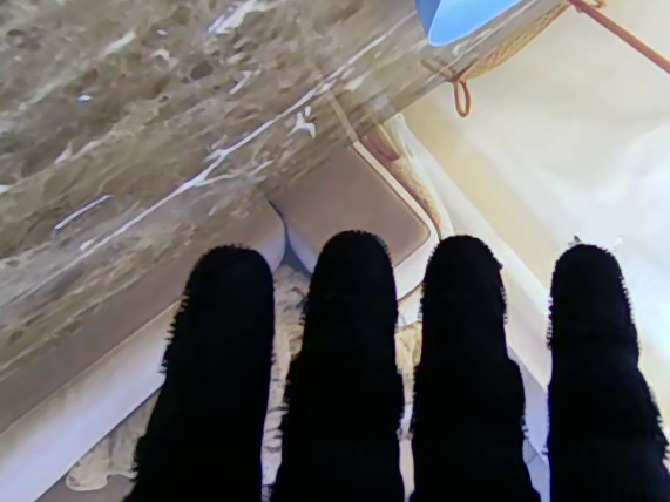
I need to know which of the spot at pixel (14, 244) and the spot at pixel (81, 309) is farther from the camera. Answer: the spot at pixel (81, 309)
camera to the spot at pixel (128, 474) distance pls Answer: 515 millimetres
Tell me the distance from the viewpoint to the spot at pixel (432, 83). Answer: 535 millimetres
